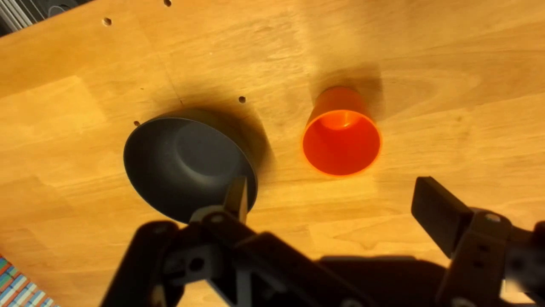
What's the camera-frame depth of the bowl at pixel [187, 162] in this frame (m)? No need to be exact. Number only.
0.46
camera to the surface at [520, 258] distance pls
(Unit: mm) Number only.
112
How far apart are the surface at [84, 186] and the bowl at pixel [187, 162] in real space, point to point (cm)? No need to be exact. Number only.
22
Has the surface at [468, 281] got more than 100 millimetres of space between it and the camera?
no
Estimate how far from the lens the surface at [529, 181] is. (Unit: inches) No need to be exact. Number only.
16
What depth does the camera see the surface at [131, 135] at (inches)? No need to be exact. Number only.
15
